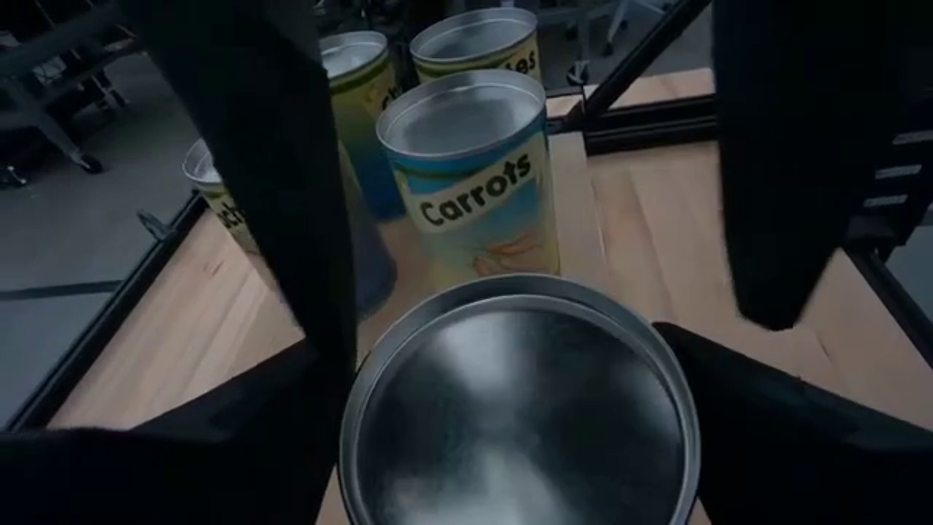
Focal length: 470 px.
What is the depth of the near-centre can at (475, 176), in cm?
18.9
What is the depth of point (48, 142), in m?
3.256
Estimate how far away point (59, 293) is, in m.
2.164
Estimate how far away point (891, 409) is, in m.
0.306
